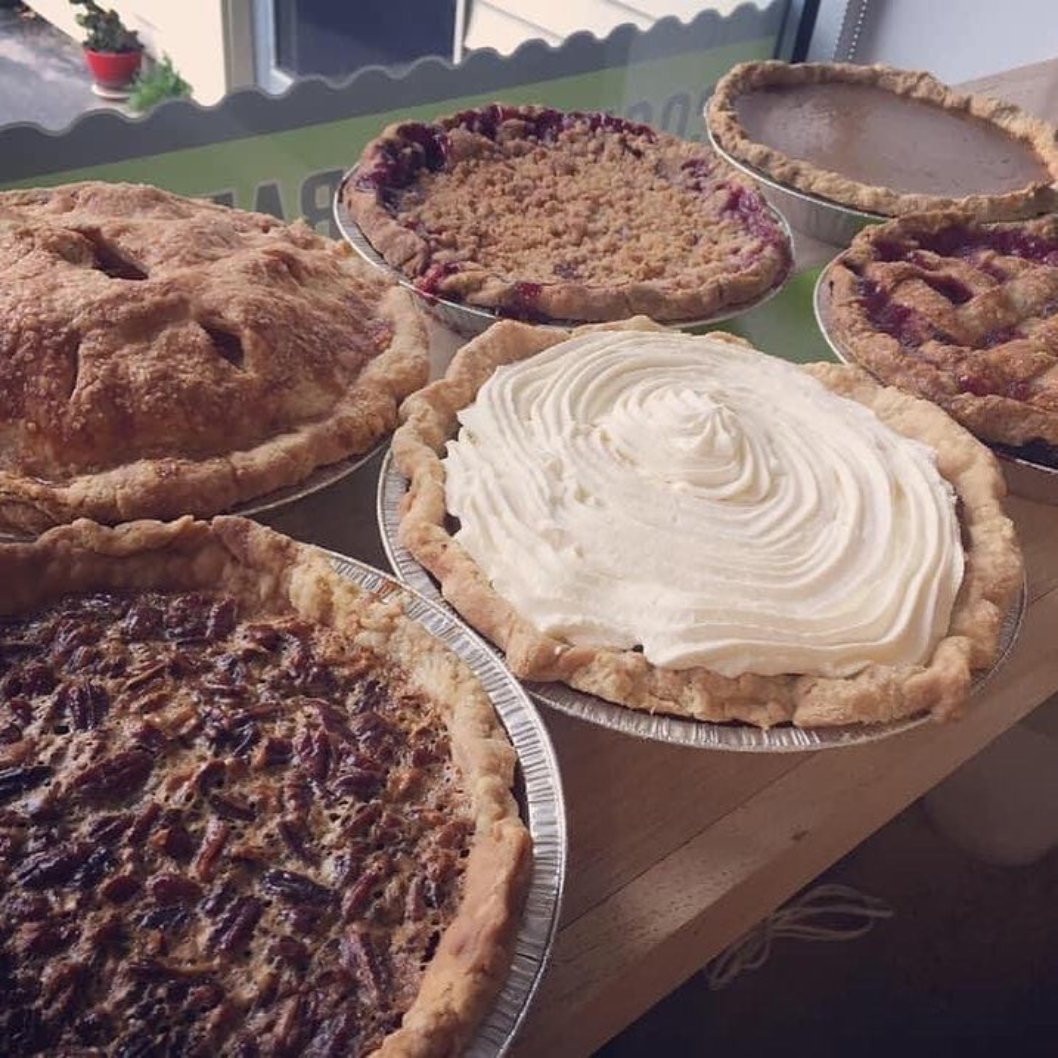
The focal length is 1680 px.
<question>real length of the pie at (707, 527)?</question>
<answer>0.249 meters</answer>
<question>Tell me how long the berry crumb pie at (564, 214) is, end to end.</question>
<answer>0.236 meters</answer>
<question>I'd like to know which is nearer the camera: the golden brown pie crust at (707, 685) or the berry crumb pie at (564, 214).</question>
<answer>The golden brown pie crust</answer>
